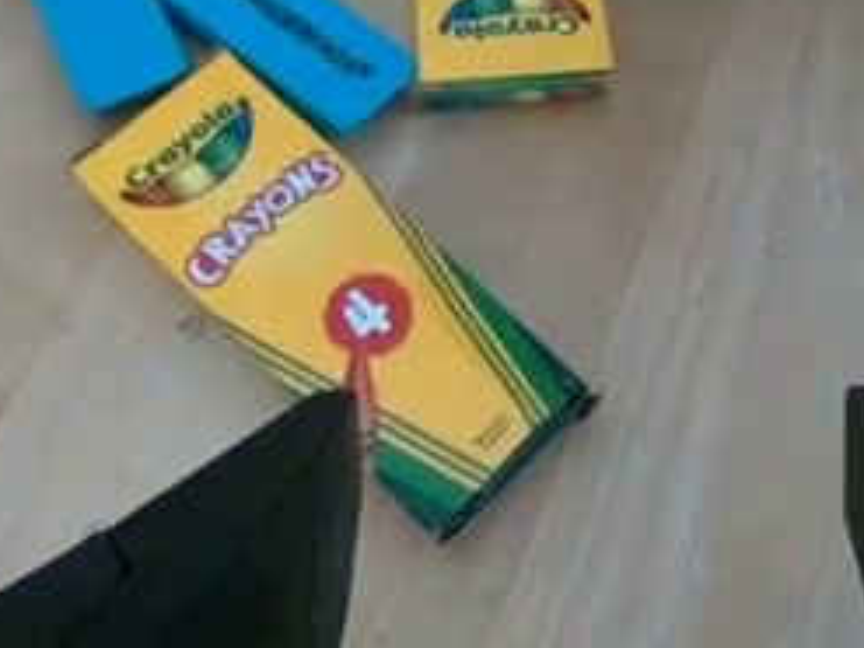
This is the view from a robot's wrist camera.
Tapping the light-blue block @ <117, 43> on its left edge sends it which way, away from the centre or toward the centre of the image?
toward the centre
Would the light-blue block @ <117, 43> be right of centre in a horizontally flipped copy of this image?
yes
